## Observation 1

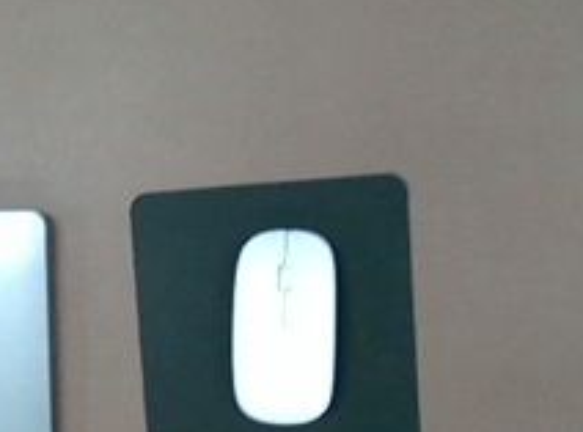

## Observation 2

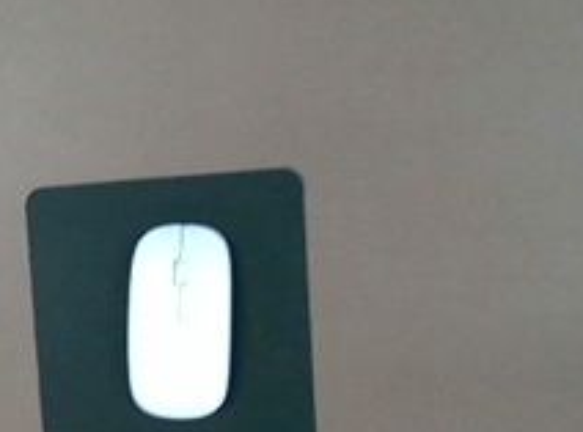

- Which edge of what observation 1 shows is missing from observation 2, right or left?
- left
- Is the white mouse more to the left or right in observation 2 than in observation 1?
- left
